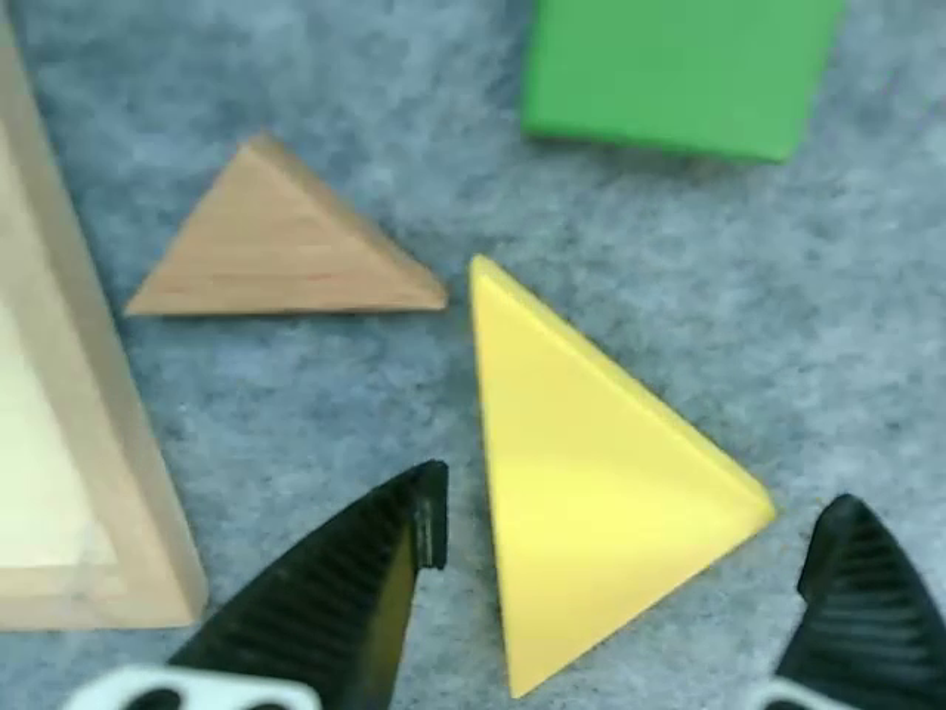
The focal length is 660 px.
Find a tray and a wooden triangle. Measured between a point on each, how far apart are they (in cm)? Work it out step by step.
Tray: pixel (89, 429), depth ≈ 11.0 cm
Wooden triangle: pixel (283, 244), depth ≈ 9.4 cm
Offset in the image plane ≈ 4.6 cm
Depth offset = 11.0 - 9.4 = 1.6 cm
Total distance = √(offset in the image plane² + depth offset²) = √(4.6² + 1.6²) = 4.9 cm
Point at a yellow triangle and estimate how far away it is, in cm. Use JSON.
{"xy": [591, 474], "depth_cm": 10.4}
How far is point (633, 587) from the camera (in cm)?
11.2
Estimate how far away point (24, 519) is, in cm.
12.7
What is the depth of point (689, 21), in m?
0.08
